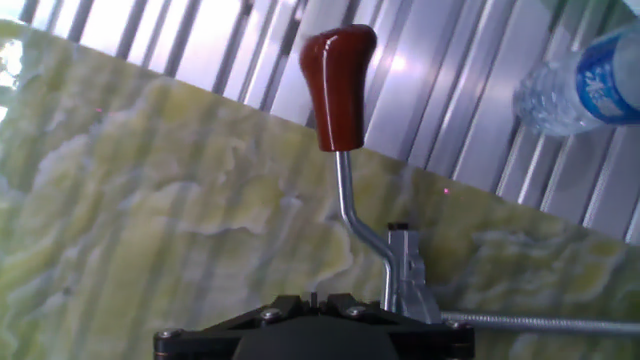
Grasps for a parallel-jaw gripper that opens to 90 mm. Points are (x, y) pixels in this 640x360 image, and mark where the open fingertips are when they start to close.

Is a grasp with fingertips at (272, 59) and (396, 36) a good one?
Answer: Yes

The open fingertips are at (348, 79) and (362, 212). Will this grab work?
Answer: No

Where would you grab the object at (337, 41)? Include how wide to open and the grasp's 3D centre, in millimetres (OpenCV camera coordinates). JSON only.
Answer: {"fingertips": [[288, 94], [382, 92]], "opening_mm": 59, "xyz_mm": [8, -51, 282]}

